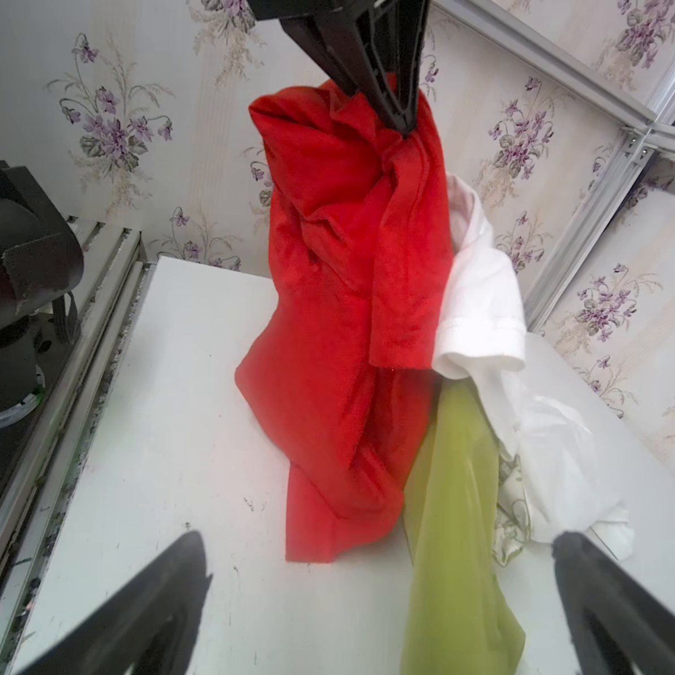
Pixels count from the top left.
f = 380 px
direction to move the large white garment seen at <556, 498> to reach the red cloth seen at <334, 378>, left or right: left
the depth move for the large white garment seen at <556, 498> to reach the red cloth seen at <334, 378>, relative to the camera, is closer
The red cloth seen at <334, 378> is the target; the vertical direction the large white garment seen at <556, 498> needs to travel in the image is up.
